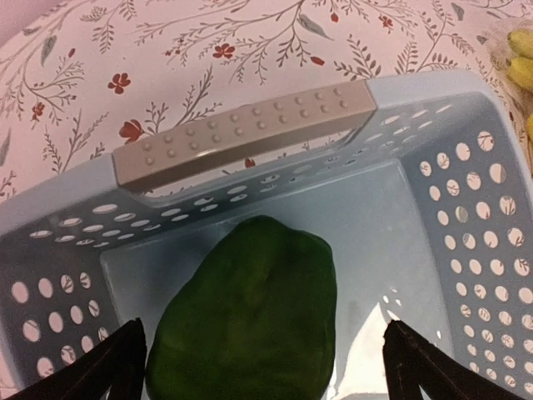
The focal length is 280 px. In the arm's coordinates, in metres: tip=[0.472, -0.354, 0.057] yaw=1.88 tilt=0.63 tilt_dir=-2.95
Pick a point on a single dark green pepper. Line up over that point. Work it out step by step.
Single dark green pepper: pixel (246, 308)
Spot straight below the gripper: (264, 339)
Error right in the picture ≈ -0.007 m
Error up in the picture ≈ 0.015 m
Picture right, in the arm's axes = (cos(yaw), sin(yaw)) = (cos(1.88), sin(1.88)) = (-0.304, 0.953)
Picture up, in the arm's axes = (-sin(yaw), cos(yaw)) = (-0.953, -0.304)
Move = error right × picture right + error up × picture up = -0.007 × (-0.304, 0.953) + 0.015 × (-0.953, -0.304) = (-0.012, -0.011) m
Goal = tip + move = (0.472, -0.354) + (-0.012, -0.011) = (0.460, -0.365) m
Length of the move = √((-0.012)² + (-0.011)²) = 0.016 m
Already lined up (within 0.02 m)? 0.016 < 0.02, so yes
